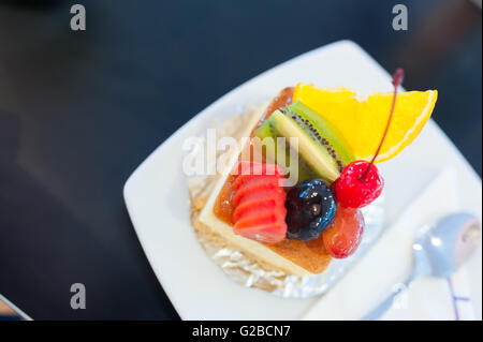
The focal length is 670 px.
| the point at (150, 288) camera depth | 33.7 centimetres |
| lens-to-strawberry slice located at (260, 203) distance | 27.3 centimetres |
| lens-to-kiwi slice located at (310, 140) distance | 28.7 centimetres |
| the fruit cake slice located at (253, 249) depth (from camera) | 32.0 centimetres |
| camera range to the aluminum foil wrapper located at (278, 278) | 33.0 centimetres |
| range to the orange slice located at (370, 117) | 27.7 centimetres |
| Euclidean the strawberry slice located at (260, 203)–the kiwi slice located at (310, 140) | 3.7 centimetres |
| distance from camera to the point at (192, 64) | 37.9 centimetres |
